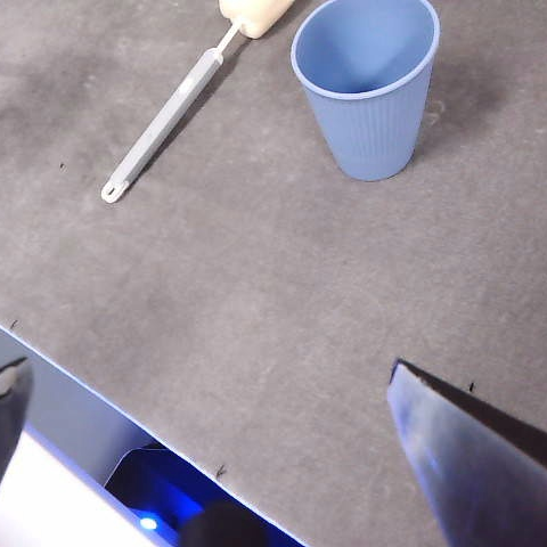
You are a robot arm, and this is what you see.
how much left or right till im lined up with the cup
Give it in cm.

right: 9.4

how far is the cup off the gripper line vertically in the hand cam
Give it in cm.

up: 8.3

